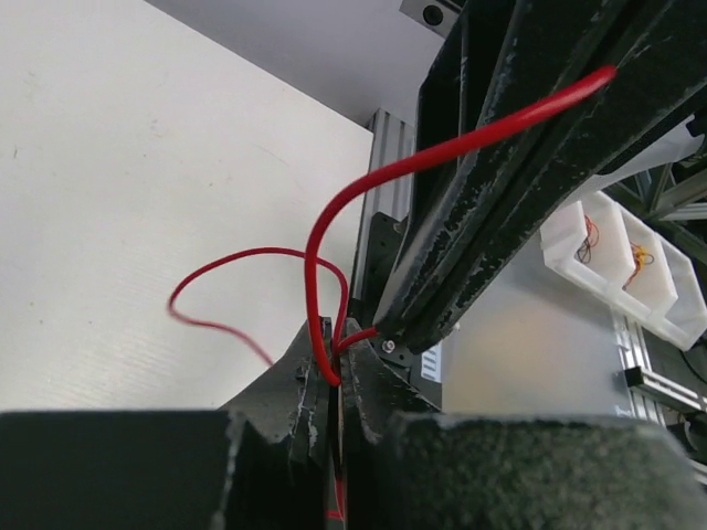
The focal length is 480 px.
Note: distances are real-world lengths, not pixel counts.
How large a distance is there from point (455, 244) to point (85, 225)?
409 mm

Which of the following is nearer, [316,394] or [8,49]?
[316,394]

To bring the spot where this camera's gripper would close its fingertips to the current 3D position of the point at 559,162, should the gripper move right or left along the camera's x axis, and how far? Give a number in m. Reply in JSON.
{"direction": "right", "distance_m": 0.043}

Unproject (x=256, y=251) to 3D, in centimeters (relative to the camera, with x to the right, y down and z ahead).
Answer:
(-10.0, -1.4, 49.4)

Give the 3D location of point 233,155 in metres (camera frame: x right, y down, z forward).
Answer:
(-0.136, -0.124, 0.539)

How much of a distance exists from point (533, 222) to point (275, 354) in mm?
390

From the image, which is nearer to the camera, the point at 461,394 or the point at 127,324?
the point at 127,324

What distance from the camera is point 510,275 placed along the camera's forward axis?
72.2 centimetres

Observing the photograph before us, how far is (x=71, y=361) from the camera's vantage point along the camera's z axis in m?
0.36

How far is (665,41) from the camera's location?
8.0cm

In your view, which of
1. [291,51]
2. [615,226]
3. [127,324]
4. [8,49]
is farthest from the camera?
[615,226]

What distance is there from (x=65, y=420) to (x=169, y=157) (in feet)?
1.66

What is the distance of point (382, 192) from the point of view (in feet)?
2.12

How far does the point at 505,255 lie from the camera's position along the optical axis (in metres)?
0.10

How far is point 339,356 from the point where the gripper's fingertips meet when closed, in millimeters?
40

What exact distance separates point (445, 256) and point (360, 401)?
33 mm

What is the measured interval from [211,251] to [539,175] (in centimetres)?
41.8

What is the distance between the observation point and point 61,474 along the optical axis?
0.099ft

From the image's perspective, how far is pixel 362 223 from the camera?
601mm

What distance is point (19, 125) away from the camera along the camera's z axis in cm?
42.1

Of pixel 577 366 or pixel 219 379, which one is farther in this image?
pixel 577 366

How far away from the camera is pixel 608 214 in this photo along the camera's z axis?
2.718 feet

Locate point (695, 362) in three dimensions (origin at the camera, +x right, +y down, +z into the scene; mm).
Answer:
(1999, 572, 2821)

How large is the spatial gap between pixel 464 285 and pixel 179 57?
576 millimetres

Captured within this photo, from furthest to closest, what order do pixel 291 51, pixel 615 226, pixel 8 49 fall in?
pixel 615 226 → pixel 291 51 → pixel 8 49

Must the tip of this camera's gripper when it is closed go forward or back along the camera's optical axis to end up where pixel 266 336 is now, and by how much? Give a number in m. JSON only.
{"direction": "forward", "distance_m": 0.310}

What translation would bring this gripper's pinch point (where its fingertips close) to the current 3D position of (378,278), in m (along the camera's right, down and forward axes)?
(0.033, -0.004, 0.404)
